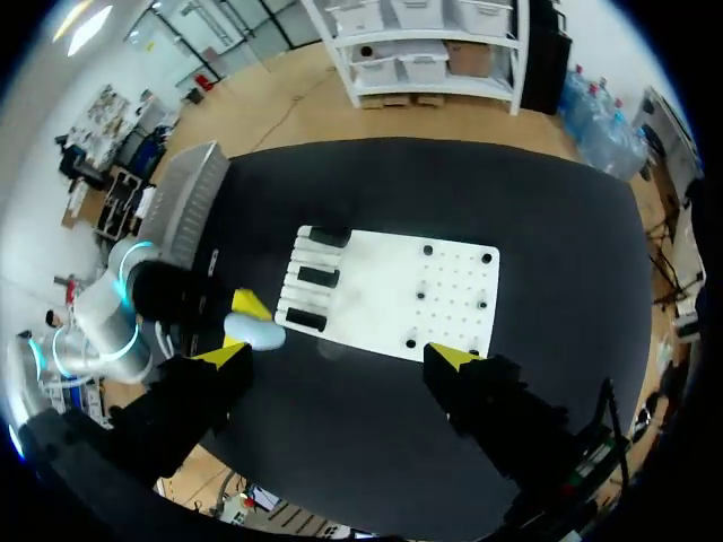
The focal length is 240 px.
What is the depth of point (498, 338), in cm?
24.3
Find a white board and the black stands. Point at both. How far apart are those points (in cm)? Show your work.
White board: at (372, 294), depth: about 30.8 cm
Black stands: at (320, 277), depth: about 31.5 cm
Difference across the image: about 7.1 cm
Depth difference = 31.5 - 30.8 = 0.7 cm
Distance = sqrt(difference across the image^2 + depth difference^2) = sqrt(7.1^2 + 0.7^2) = 7.1 cm
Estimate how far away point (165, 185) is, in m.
0.518
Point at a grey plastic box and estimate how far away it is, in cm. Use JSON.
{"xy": [186, 198], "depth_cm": 41.0}
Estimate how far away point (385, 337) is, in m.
0.287
